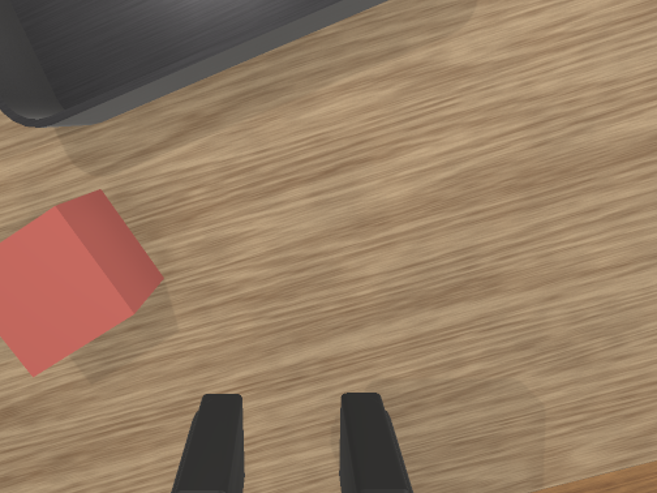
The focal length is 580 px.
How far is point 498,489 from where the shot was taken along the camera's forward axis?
0.31 metres

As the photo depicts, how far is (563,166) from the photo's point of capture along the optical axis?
27.4 centimetres

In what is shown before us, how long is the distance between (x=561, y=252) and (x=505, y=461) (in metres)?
0.11

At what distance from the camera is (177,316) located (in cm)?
28.1

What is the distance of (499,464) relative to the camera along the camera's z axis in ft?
1.01

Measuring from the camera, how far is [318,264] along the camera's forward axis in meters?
0.28

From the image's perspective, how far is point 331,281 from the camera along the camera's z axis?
0.28 metres

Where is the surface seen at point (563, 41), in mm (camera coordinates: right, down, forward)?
(103, -90, 261)

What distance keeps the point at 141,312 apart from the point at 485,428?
18.5cm

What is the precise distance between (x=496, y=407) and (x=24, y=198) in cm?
25.5

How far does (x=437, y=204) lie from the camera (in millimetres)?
275

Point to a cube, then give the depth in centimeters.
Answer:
(61,281), 22.2 centimeters

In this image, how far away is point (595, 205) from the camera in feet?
0.91

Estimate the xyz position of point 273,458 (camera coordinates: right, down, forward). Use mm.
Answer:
(-29, 111, 301)
